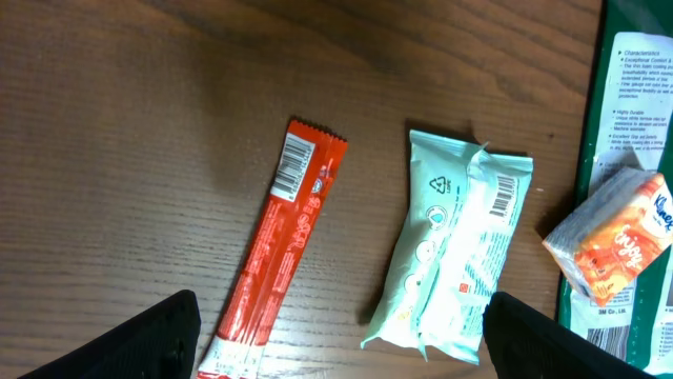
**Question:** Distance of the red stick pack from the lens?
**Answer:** 0.186 m.

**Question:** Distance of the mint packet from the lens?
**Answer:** 0.191 m.

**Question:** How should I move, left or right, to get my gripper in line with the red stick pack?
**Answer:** Left.

